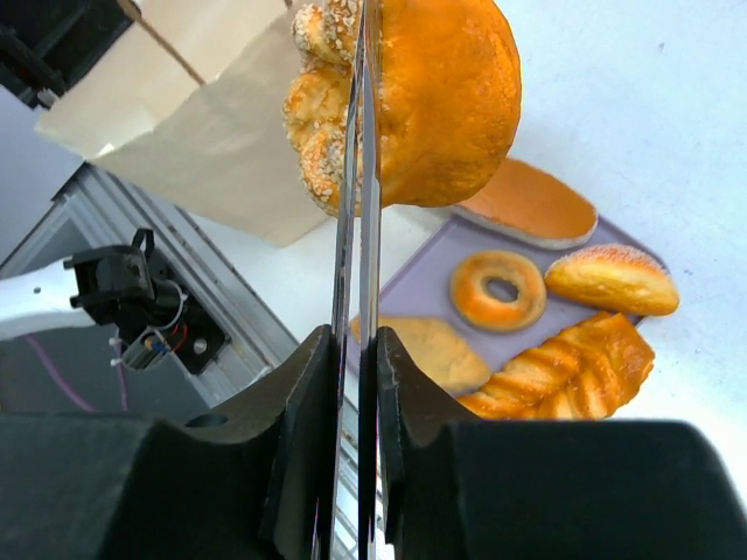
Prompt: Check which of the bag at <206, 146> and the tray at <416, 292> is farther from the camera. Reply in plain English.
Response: That would be the tray.

